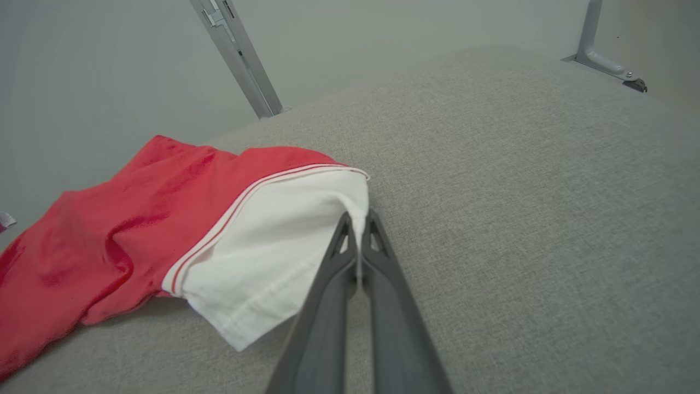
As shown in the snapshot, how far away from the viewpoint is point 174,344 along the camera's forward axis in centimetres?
17.6

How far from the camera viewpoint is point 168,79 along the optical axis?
56.0cm

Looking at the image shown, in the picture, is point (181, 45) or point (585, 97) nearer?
point (585, 97)

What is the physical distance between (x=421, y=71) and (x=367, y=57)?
0.943 feet

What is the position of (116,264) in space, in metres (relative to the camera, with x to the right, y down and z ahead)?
(-0.171, 0.050, 0.191)

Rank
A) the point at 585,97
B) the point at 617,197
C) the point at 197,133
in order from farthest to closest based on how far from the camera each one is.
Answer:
the point at 197,133 → the point at 585,97 → the point at 617,197

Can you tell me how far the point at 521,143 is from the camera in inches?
8.80

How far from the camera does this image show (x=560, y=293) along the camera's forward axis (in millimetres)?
144

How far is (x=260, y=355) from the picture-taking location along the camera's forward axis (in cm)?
15.9

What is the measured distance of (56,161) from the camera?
61.2 cm

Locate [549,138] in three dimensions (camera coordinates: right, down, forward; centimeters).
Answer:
(16.7, -4.8, 22.1)

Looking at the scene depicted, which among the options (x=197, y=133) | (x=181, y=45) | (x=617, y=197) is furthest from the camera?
(x=197, y=133)

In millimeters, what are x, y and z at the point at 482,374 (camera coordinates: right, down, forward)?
(66, 89, 131)

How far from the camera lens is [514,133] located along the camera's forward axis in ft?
0.77

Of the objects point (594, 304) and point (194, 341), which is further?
point (194, 341)

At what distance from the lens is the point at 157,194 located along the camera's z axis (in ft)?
0.67

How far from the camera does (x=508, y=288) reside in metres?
0.15

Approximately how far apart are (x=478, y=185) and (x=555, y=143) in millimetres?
80

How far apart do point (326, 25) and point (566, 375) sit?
638mm

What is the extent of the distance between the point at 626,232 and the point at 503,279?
82mm

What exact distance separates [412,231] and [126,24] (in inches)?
25.78

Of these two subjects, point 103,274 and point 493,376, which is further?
point 103,274

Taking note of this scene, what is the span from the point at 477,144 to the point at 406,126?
0.07 m
